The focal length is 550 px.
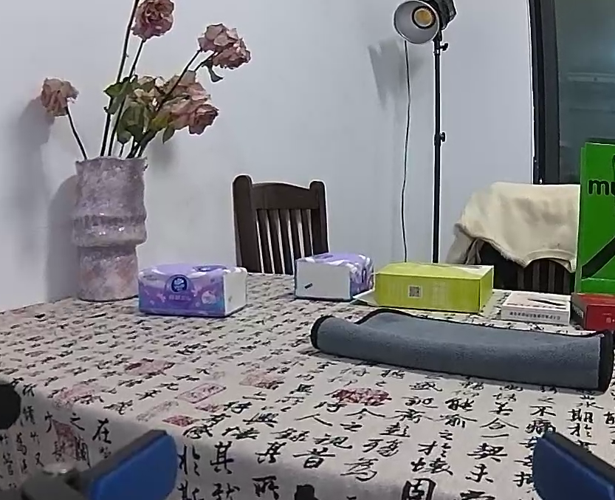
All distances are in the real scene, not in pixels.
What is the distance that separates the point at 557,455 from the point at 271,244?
1404 millimetres

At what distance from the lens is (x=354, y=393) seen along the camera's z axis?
437 mm

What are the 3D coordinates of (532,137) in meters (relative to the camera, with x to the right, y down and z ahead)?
(0.945, -0.499, 2.172)

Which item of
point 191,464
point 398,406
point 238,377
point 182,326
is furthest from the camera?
point 182,326

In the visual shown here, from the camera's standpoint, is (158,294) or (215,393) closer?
(215,393)

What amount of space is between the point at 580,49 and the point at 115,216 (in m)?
2.154

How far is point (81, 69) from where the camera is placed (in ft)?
3.082

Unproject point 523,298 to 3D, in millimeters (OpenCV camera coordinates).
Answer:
(318, 68, 768)

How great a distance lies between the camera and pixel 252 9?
1419 millimetres

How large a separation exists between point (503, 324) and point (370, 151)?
149.5cm

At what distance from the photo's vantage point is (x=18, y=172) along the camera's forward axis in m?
0.839

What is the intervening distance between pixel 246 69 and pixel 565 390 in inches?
48.18

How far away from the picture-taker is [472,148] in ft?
7.400

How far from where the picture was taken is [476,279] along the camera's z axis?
77.4 cm

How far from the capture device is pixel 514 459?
0.303 m

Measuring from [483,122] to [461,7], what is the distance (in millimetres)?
569

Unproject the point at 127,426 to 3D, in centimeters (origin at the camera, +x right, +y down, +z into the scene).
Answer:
(-13.5, 12.6, 37.5)

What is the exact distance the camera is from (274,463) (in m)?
0.317

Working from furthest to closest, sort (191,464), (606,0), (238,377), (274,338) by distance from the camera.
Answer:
(606,0) > (274,338) > (238,377) > (191,464)

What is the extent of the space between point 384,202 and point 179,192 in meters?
1.177

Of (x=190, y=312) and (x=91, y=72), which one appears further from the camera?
(x=91, y=72)

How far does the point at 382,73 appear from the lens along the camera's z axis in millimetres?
2200

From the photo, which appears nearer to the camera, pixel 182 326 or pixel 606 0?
pixel 182 326
